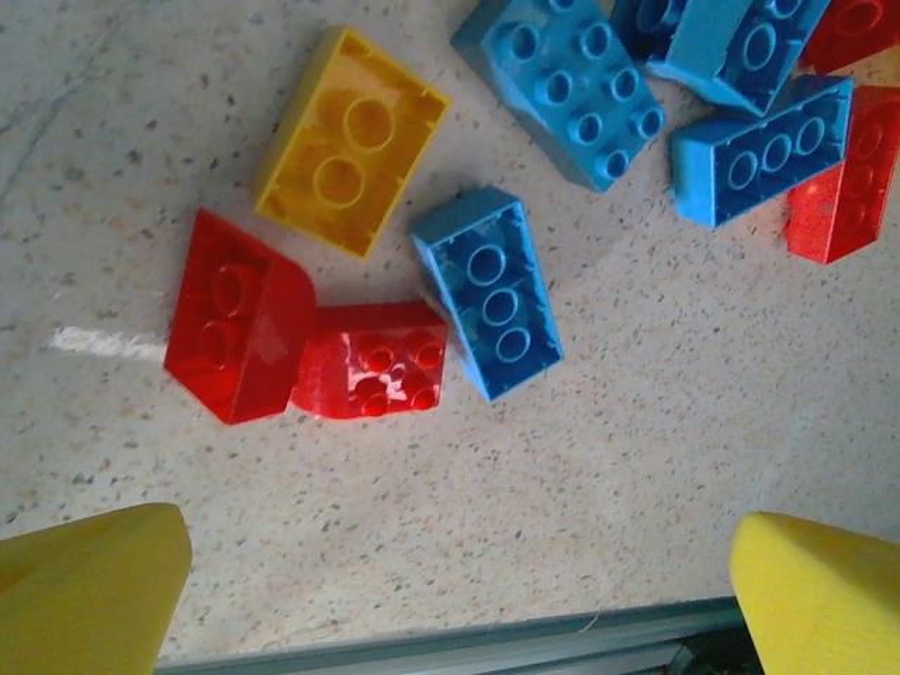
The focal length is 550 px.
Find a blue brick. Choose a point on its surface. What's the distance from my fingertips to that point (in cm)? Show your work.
Where the fingertips would meet: pixel (457, 537), depth ≈ 9.3 cm
Blue brick: pixel (490, 291), depth ≈ 17.0 cm
Ahead = object depth - fingertip depth = 17.0 - 9.3 = 7.7 cm
Right of the fingertips ≈ 1.1 cm
Down from the fingertips ≈ -4.8 cm
Straight-line distance = √(ahead² + right² + down²) = √(7.7² + 1.1² + (-4.8)²) = 9.1 cm
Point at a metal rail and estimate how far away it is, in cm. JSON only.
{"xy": [464, 647], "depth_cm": 29.6}
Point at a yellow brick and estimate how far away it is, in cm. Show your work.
Position in the image: (352, 141)
Opposite edges: (300, 230), (393, 59)
Apparent span = √((393 - 300)² + (230 - 59)²) = 195 px
Physical span ≈ 4.6 cm
Distance = focal length · physical span / apparent span = 550 · 4.6 / 195 = 13.0 cm
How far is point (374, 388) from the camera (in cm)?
17.0
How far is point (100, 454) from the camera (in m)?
0.167
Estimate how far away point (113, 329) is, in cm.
15.2
